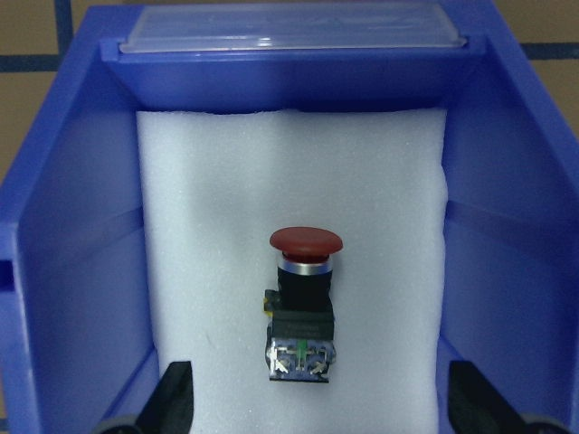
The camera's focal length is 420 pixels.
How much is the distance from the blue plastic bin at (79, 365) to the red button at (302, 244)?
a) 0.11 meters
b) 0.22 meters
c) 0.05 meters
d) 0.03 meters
a
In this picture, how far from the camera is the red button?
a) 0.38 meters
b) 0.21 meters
b
